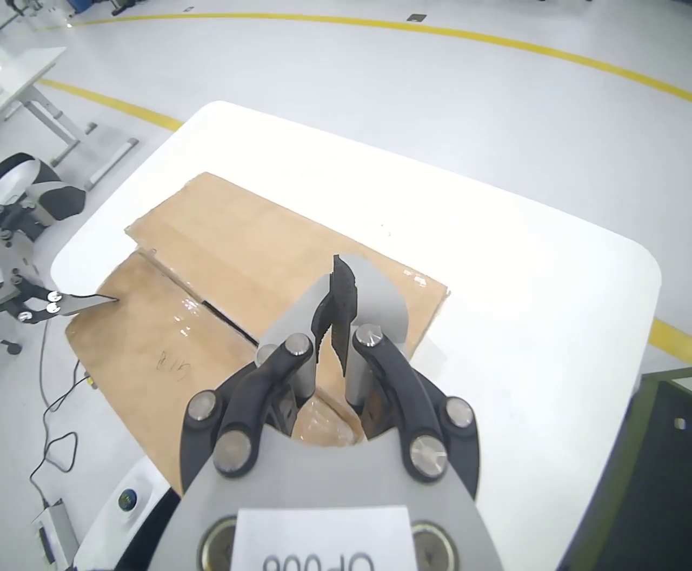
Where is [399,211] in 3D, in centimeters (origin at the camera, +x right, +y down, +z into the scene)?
(10.9, -11.1, 42.7)

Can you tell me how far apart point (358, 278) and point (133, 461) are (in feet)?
4.389

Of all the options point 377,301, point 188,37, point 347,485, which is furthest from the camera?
point 188,37

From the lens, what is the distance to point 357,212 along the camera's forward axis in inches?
17.47

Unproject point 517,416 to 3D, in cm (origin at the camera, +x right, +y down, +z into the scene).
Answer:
(21.5, 16.0, 28.7)

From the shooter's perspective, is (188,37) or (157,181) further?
(188,37)

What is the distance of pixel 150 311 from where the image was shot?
25.5 centimetres

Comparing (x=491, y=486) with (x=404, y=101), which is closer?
(x=491, y=486)

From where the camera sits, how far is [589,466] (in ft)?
0.823

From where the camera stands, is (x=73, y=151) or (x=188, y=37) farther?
(x=188, y=37)

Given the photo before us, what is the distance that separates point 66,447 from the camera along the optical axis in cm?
102.7

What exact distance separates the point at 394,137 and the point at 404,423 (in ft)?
4.873

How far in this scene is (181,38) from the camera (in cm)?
234.3

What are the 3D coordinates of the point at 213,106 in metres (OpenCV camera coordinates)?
(-0.318, -0.457, 0.670)

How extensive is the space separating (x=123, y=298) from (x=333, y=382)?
0.783ft

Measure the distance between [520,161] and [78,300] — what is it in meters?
1.493

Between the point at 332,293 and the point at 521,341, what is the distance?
32.2cm

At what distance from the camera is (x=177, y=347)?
234 mm

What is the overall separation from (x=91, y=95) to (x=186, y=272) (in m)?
3.390

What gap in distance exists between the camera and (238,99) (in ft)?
5.591

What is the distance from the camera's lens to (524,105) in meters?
1.222

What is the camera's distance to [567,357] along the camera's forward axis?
0.974 ft

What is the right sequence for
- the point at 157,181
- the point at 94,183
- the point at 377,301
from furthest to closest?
the point at 94,183 > the point at 157,181 > the point at 377,301
